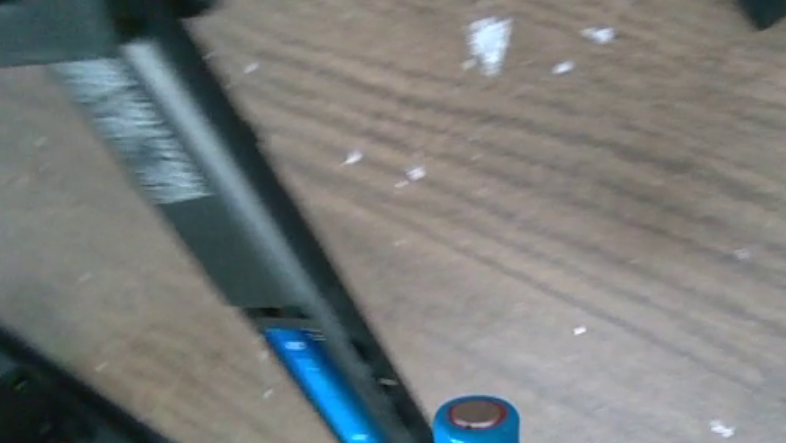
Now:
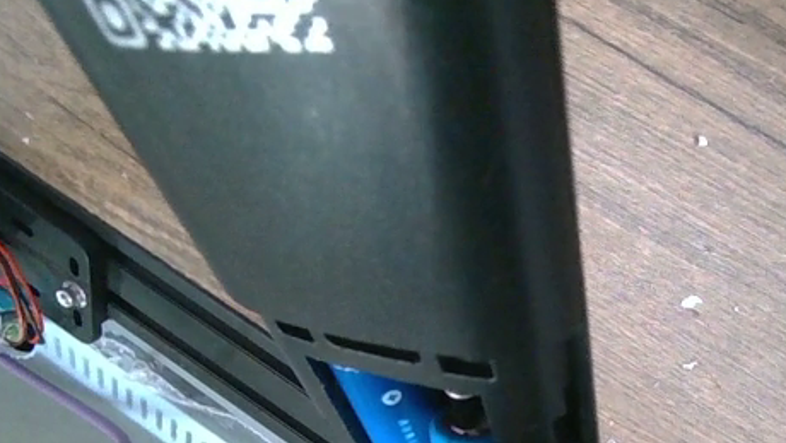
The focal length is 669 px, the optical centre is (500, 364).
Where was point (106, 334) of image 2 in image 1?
out of view
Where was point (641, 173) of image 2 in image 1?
[542, 356]
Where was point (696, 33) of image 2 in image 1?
[562, 261]
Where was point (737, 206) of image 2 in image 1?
[610, 374]
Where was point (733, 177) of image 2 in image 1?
[604, 353]
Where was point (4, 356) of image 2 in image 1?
out of view
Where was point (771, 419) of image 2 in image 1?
out of view
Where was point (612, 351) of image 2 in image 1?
out of view
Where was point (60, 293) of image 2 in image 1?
out of view
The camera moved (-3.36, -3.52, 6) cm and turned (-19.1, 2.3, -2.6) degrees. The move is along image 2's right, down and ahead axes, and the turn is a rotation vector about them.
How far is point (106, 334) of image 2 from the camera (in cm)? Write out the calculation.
In image 1: out of view, so can't triangulate
Depth ≈ 35.9 cm
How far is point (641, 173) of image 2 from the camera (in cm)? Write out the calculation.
In image 1: (542, 356)
Lens distortion: small
With the camera's turn undone = (542, 356) rotated by (19.1, -2.3, 2.6) degrees = (522, 125)
Disparity in x = 522 - 641 = -119 px
Pixels from centre = 522 - 500 = 22 px
Depth = (focal length · move right - pixels from centre · move ahead) / disparity = (669 · (-3.36) - 22 · 6) / (-119) = (-2247.84 - 132) / (-119) = -2379.84 / (-119) = 20.0 cm
